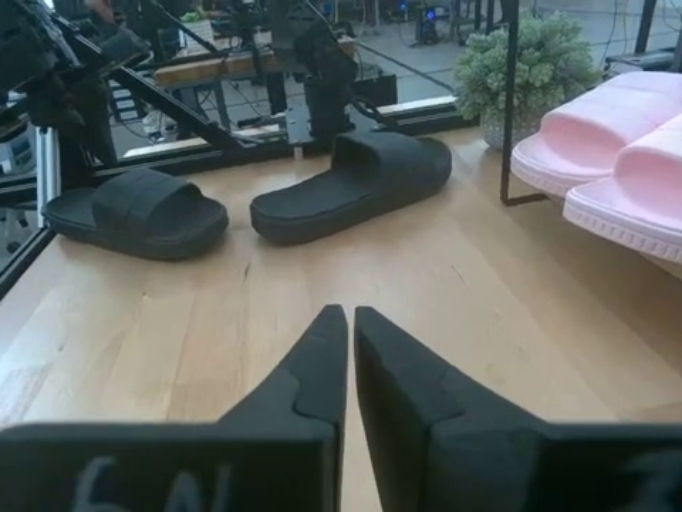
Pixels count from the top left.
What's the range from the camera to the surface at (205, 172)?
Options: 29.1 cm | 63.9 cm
63.9 cm
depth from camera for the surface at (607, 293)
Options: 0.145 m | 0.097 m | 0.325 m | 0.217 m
0.325 m
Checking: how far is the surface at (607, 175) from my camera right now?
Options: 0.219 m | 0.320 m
0.320 m
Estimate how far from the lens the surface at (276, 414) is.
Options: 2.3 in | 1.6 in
2.3 in
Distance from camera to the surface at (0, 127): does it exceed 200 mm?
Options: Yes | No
Yes
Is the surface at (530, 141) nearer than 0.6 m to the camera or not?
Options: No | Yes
Yes
